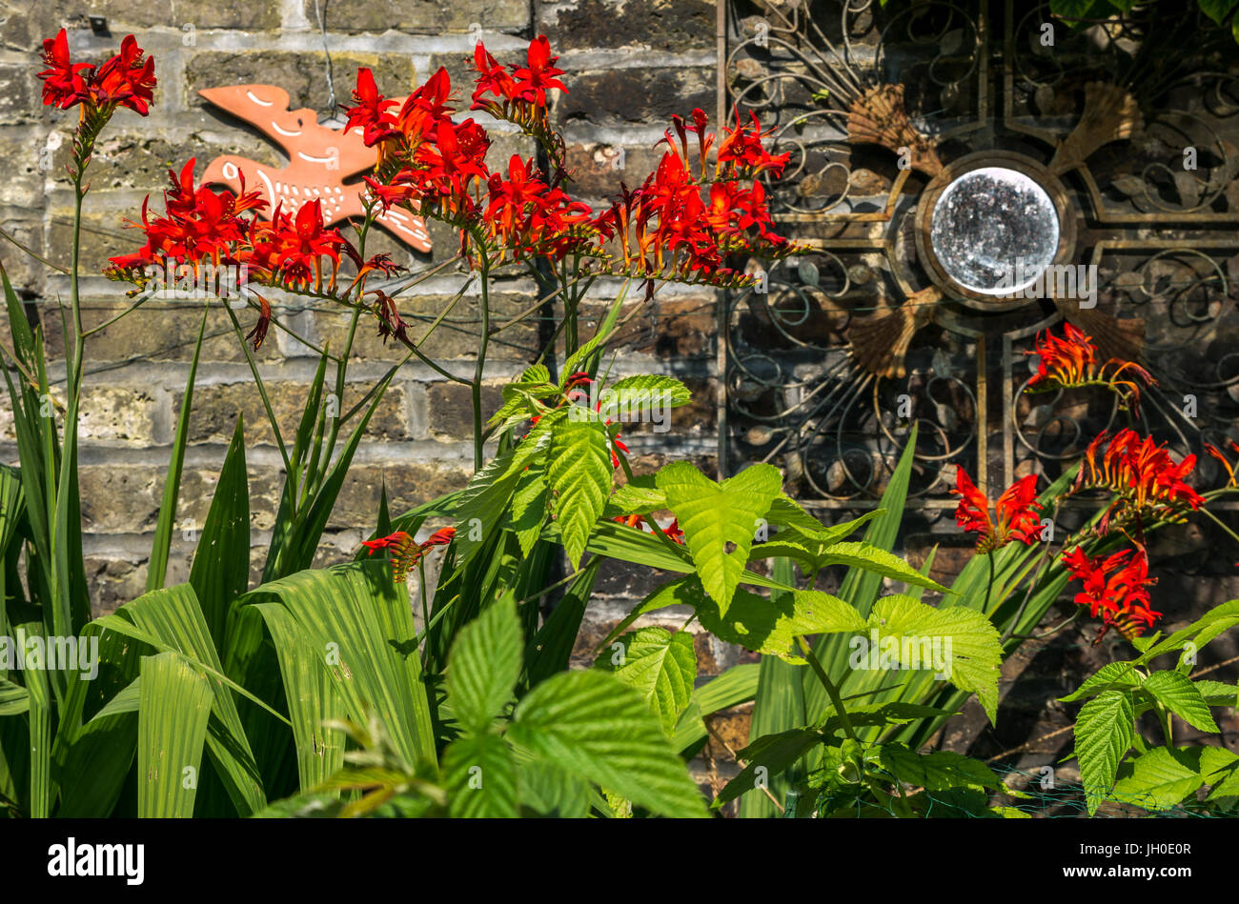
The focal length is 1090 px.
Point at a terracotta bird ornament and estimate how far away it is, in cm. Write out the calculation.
Location: (305, 161)
Edges: (198, 91), (429, 243)
Size in the image = √((429 − 198)² + (243 − 91)²) = 277 px
Physical size ≈ 22.7 cm
Depth = focal length × physical size / size in the image = 1090 × 22.7 / 277 = 89.3 cm
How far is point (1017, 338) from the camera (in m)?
0.94
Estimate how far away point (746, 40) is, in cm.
93.4
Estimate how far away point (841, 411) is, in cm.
95.3
